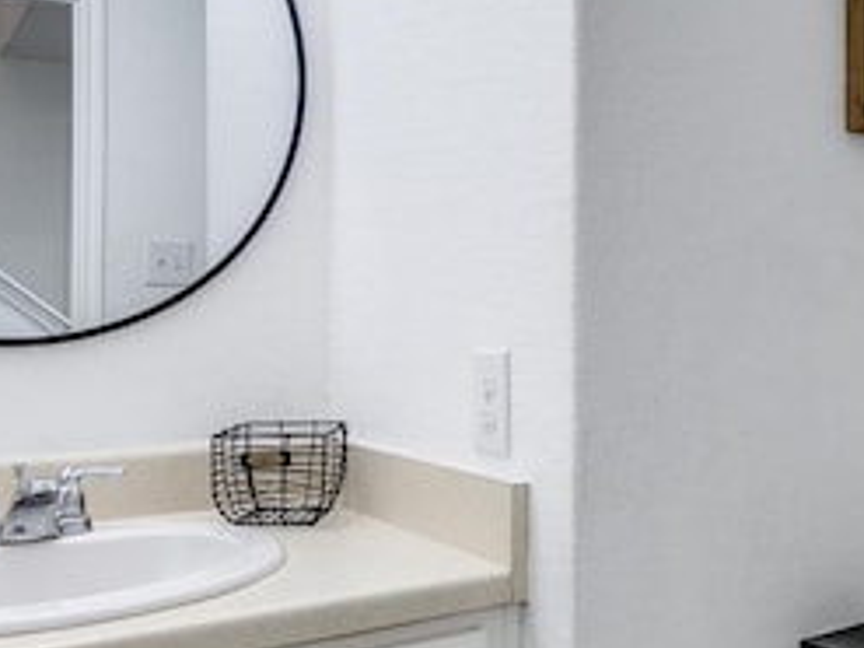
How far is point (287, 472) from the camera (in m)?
1.496
